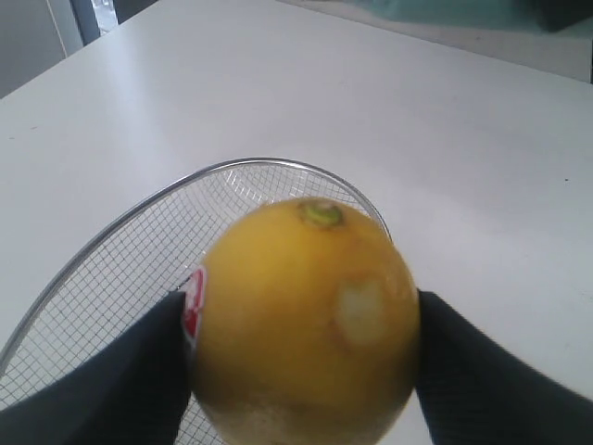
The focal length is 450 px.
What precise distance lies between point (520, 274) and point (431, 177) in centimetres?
13.1

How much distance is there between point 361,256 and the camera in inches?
3.83

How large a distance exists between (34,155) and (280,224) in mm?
481

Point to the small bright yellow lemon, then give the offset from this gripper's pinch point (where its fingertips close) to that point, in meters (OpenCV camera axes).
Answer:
[306, 324], offset (0.001, -0.008, -0.030)

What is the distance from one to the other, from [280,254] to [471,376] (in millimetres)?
42

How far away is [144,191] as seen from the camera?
1.489 ft

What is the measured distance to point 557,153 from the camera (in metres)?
0.505

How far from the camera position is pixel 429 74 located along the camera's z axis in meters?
0.621

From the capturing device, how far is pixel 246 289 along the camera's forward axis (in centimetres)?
9.4

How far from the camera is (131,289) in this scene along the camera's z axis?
13.58 inches

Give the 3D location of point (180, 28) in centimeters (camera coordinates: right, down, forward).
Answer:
(-17.5, -26.5, 70.0)

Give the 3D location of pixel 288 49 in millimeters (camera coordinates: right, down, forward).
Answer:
(-9, -220, 661)

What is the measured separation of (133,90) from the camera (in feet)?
1.901

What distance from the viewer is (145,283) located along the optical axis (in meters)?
0.352

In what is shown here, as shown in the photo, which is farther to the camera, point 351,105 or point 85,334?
point 351,105

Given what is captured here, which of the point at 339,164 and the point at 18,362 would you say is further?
the point at 339,164

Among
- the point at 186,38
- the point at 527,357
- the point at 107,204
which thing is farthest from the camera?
the point at 186,38

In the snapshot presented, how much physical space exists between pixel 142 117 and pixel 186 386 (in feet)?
1.577

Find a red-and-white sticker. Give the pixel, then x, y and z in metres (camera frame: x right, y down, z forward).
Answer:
(191, 301), at (-0.023, 0.023, 0.104)
